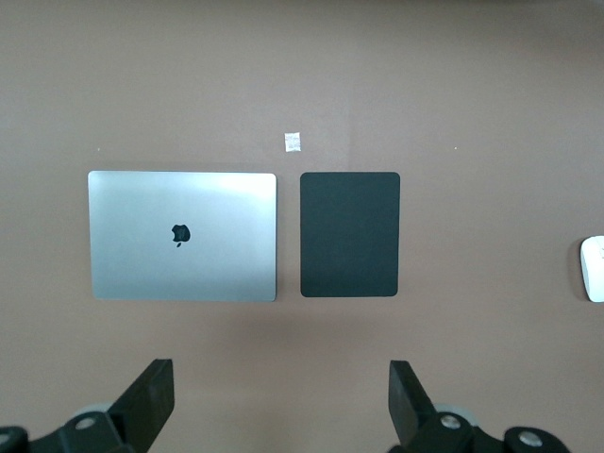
Lengthwise, the silver laptop comes in at around 303 mm.
The span of the silver laptop from edge to edge is 209 mm.
The scene depth at the silver laptop is 592 mm.
